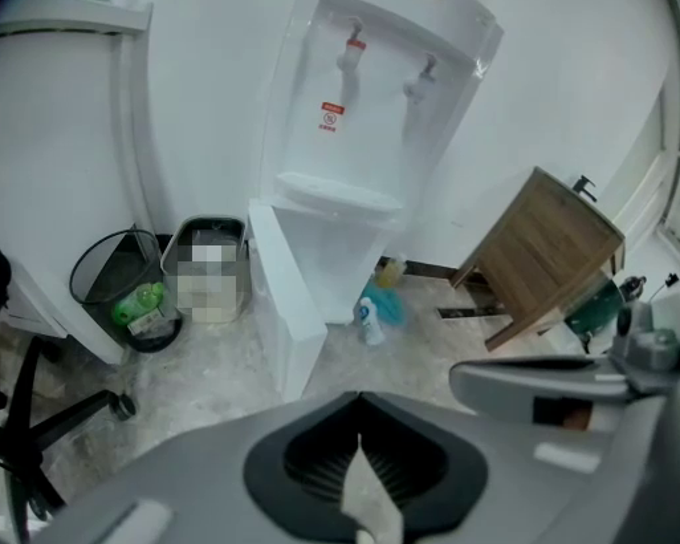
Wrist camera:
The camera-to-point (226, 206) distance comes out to 56.1 centimeters.
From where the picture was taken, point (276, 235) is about 28.8 centimeters away.
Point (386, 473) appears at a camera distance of 6.9 centimeters.
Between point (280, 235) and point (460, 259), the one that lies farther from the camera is point (460, 259).
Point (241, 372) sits 46.3 centimeters from the camera.
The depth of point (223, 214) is 57.8 centimeters.
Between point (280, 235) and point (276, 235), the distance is 0.6 centimeters.
